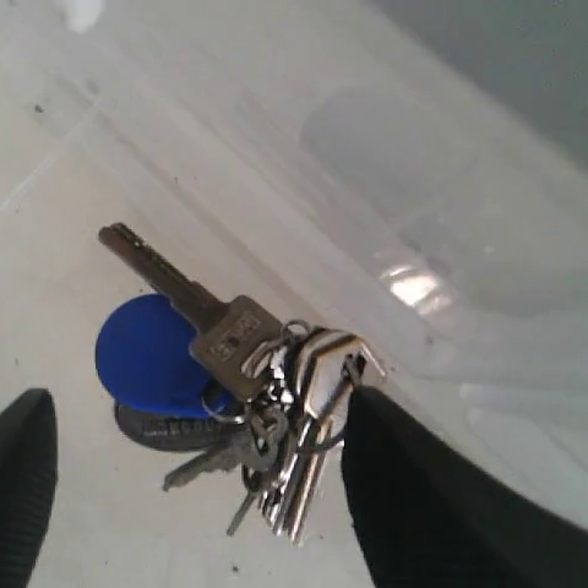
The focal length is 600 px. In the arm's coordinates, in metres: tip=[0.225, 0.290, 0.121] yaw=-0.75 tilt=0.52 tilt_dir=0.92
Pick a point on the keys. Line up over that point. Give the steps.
Keys: pixel (239, 343)
Going straight down, the gripper lands at: (208, 418)
Offset right in the image: about 0.008 m
Offset up in the image: about 0.018 m
Image right, in the arm's axes = (cos(yaw), sin(yaw)) = (cos(-0.75), sin(-0.75)) = (0.732, -0.682)
Image up, in the arm's axes = (-sin(yaw), cos(yaw)) = (0.682, 0.732)
Move = offset right * image right + offset up * image up = 0.008 * (0.732, -0.682) + 0.018 * (0.682, 0.732) = (0.018, 0.008) m
Goal = tip + move = (0.225, 0.290) + (0.018, 0.008) = (0.243, 0.298) m
Length of the move = sqrt(0.018^2 + 0.008^2) = 0.01970 m
Lined up before the move (within 0.02 m)? 0.01970 < 0.02, so yes
